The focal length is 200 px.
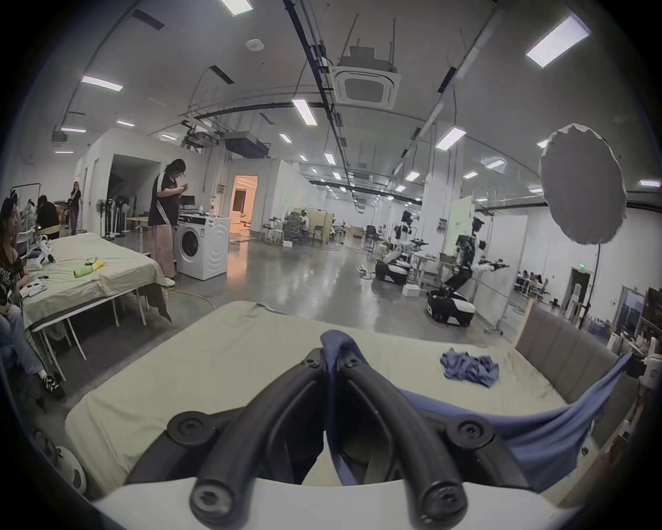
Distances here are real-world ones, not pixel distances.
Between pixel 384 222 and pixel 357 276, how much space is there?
13.304ft

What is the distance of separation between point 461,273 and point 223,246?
11.313ft

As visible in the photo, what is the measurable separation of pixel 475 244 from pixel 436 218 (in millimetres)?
3839

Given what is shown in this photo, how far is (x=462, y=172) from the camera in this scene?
5043 millimetres

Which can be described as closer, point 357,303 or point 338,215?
point 357,303

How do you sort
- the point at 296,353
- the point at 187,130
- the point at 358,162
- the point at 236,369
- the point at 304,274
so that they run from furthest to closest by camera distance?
1. the point at 358,162
2. the point at 187,130
3. the point at 304,274
4. the point at 296,353
5. the point at 236,369

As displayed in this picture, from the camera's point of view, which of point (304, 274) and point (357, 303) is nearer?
point (357, 303)

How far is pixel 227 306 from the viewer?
100.7 cm

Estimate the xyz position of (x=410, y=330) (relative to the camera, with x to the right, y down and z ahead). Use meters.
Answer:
(0.956, 0.774, 2.147)

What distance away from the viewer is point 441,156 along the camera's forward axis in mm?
5149

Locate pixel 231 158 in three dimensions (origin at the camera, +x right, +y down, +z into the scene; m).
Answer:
(-4.103, -4.409, 6.646)

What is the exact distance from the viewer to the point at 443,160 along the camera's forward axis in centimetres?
516.5

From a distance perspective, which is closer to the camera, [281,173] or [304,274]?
[304,274]

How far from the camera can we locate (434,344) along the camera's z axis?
3.211 ft

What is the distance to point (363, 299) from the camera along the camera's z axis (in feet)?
9.738

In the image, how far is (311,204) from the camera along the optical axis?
7.732m

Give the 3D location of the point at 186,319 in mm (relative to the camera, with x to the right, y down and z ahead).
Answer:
(-1337, 492, 1451)

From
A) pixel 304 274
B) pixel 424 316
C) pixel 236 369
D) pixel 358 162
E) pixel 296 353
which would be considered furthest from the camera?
pixel 358 162

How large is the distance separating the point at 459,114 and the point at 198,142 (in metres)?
8.935

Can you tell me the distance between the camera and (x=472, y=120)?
3934mm

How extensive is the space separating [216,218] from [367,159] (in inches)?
286.93

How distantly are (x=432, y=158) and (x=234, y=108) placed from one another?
6.173 meters

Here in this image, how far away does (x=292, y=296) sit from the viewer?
2.563 metres
